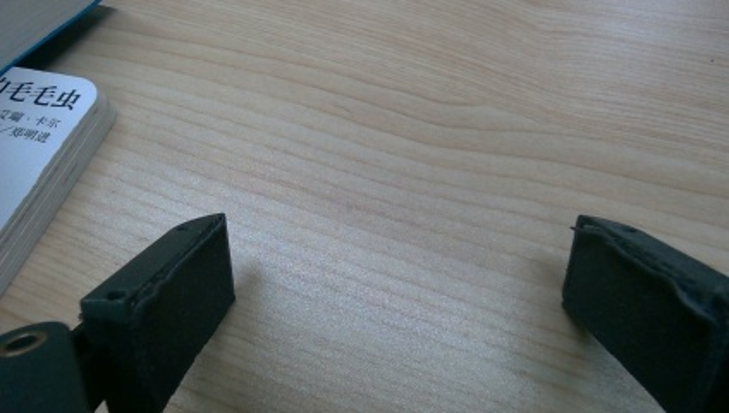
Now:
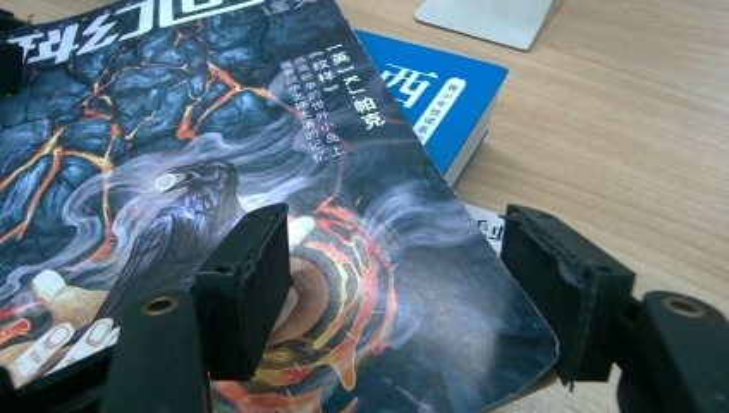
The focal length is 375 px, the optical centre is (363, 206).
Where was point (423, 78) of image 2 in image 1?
out of view
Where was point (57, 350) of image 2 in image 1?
out of view
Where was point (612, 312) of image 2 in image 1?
on the gripper
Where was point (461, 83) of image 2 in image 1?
out of view
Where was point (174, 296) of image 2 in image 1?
on the gripper
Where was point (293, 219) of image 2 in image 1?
out of view
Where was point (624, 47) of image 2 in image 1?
out of view
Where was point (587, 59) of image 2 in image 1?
out of view
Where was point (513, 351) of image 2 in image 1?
moved
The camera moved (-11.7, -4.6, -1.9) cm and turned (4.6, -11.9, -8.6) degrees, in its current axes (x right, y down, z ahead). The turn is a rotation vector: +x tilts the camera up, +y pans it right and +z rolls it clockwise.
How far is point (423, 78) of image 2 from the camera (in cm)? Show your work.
Match in image 1: out of view, so can't triangulate
Depth ≈ 15.8 cm
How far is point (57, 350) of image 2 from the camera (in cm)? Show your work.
Match in image 1: out of view, so can't triangulate
Depth ≈ 8.3 cm
